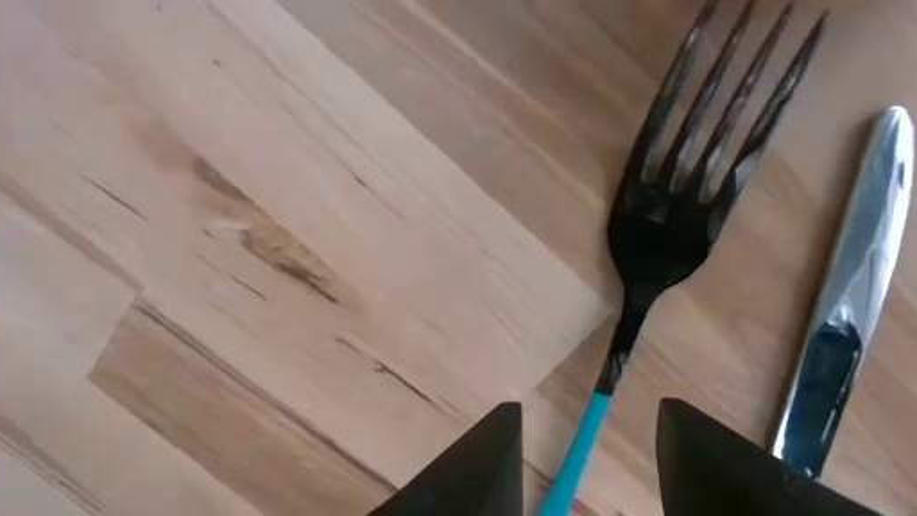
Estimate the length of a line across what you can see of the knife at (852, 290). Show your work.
Actual size ~ 1.5 cm
Edges: (825, 282), (884, 301)
Size in the image = sqrt((884 - 825)**2 + (301 - 282)**2) = 62 px
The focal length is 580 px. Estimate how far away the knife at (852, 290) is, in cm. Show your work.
Distance from the camera = focal length * actual size / size in the image = 580 * 1.5 / 62 = 14.0 cm
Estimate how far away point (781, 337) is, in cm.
14.4
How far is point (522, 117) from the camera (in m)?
0.136
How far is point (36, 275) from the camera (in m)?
0.172
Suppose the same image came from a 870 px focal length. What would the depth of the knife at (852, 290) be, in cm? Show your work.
Distance from the camera = focal length * actual size / size in the image = 870 * 1.5 / 62 = 21.0 cm
